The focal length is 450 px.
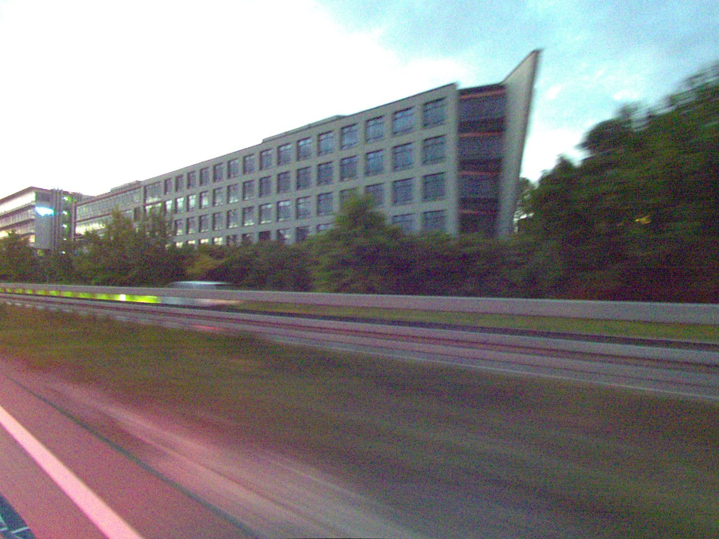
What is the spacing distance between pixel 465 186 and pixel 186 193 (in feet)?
141

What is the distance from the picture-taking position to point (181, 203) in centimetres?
6892

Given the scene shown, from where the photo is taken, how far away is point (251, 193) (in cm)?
5828

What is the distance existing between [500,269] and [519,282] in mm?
3003

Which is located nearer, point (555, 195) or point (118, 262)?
point (555, 195)

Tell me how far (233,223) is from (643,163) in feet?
182

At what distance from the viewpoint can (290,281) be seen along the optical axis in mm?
37605

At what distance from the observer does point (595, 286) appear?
23867 mm

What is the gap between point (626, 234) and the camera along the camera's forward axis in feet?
85.4

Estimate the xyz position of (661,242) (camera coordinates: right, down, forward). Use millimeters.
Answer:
(13189, -1160, 20265)

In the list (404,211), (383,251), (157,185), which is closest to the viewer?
(383,251)

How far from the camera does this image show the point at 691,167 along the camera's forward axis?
19.7m

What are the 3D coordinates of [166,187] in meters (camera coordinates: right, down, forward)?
(-31.68, -13.14, 71.97)

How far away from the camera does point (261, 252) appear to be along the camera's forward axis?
38.5 m

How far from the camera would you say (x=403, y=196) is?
1867 inches

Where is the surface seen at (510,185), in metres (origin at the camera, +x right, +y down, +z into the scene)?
(12.98, -6.99, 39.16)

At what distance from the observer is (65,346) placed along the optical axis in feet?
28.8

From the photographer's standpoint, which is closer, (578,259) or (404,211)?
(578,259)

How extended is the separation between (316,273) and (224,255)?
21.0 m

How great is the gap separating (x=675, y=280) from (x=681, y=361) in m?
31.8

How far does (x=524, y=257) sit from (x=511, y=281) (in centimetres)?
183

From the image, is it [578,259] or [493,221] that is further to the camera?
[493,221]

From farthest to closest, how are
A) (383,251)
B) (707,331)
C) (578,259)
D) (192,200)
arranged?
1. (192,200)
2. (383,251)
3. (578,259)
4. (707,331)
